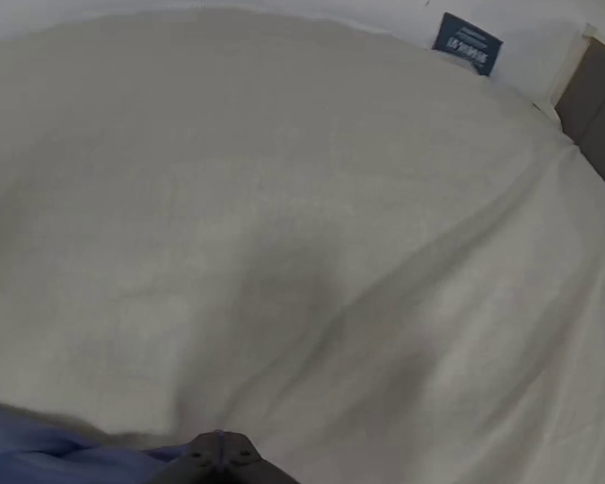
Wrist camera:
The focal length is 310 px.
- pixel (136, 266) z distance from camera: 0.143 meters
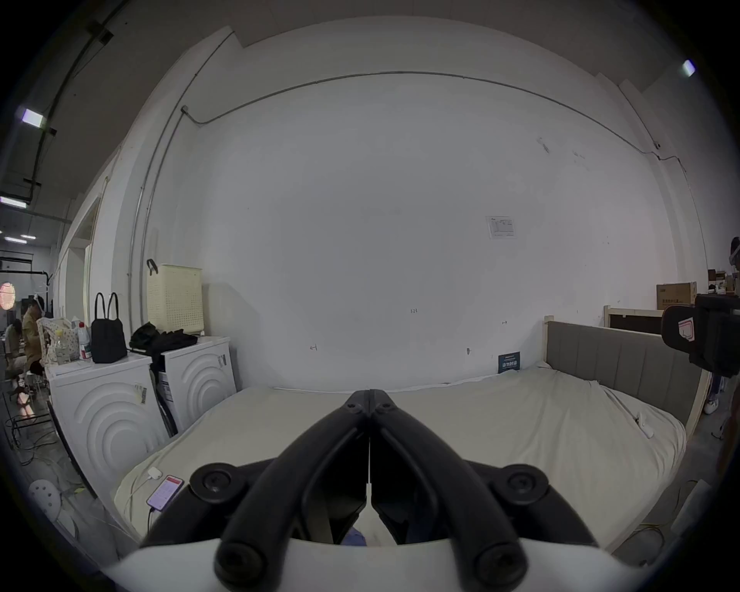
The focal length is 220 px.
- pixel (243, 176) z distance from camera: 1.433 meters
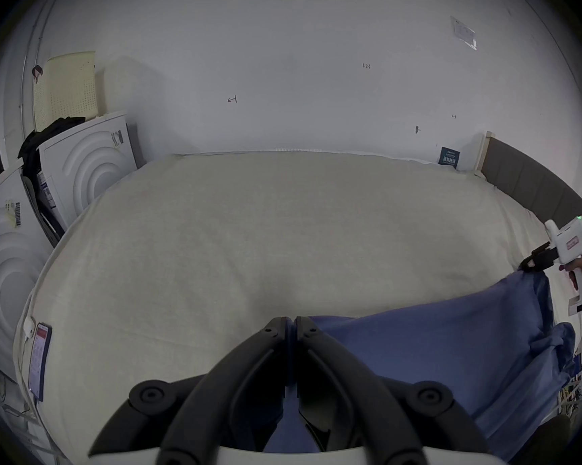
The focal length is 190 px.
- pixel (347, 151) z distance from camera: 0.920 meters
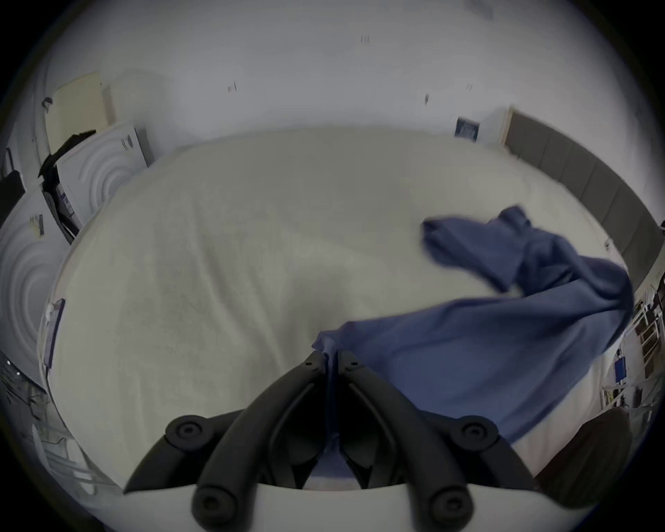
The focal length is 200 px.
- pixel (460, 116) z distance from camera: 0.728 meters
